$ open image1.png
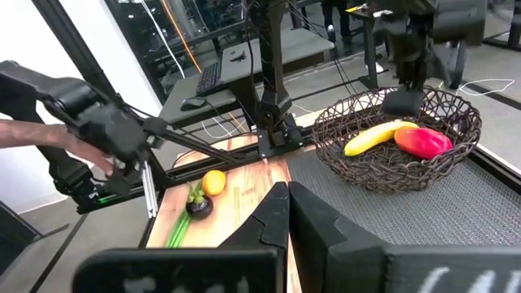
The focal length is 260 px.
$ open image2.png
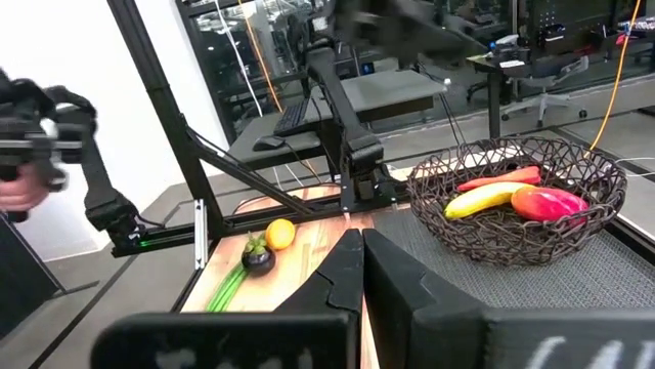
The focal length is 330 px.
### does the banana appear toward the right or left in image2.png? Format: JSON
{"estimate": "right"}

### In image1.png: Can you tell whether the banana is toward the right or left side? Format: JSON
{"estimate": "right"}

